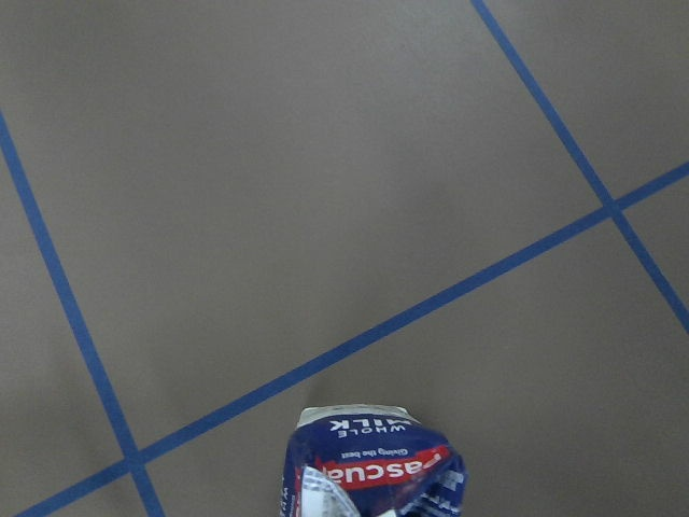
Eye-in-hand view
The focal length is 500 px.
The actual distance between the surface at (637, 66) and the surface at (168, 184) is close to 16 inches.
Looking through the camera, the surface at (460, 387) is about 14 inches away.
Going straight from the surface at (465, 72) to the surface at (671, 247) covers 8 inches.
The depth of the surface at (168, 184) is 15 inches.
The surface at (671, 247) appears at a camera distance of 15 inches.
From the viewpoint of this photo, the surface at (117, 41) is 16 inches away.
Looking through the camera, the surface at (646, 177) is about 16 inches away.
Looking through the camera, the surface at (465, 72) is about 16 inches away.
